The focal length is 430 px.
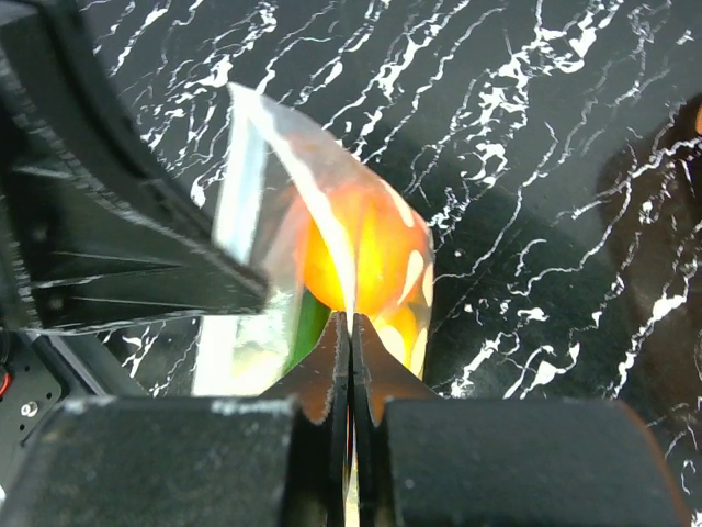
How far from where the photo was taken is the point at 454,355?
0.36m

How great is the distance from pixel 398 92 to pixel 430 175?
0.09 meters

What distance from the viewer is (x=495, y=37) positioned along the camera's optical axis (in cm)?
41.4

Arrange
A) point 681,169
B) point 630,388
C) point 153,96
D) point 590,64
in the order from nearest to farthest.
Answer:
point 630,388 < point 681,169 < point 590,64 < point 153,96

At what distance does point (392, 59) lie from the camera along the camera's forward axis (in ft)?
1.41

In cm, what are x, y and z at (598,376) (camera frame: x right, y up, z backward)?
(19.4, -8.6, -34.1)

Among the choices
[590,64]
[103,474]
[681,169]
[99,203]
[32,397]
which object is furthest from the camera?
[32,397]

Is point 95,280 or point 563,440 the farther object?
point 95,280

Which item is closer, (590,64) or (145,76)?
(590,64)

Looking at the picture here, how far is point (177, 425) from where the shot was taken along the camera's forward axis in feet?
0.11

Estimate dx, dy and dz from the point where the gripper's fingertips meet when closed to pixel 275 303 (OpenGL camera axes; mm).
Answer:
(-33, 4, -39)

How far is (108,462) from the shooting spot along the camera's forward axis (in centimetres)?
3.1

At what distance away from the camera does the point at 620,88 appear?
382mm

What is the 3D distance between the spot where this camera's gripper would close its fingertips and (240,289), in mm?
48

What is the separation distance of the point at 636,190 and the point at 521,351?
0.558ft

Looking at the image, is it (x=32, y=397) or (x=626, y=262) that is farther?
(x=32, y=397)

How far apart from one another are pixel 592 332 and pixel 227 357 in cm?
29.8

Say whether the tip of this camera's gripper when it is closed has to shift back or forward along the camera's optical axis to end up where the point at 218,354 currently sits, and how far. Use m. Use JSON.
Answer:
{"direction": "forward", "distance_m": 0.036}

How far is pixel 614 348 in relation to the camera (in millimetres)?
342

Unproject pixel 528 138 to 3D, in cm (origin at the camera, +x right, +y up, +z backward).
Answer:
(15.7, 11.8, -38.9)

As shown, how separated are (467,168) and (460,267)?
9.3 centimetres

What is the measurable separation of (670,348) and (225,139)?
17.59 inches

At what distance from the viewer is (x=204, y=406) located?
33 mm

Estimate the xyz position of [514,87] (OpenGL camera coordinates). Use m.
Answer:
(0.150, 0.170, -0.400)

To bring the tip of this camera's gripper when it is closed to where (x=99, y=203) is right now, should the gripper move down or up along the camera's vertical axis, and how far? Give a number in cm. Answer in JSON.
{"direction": "up", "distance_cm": 4.0}

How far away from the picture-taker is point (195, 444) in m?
0.03

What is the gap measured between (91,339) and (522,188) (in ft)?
1.46
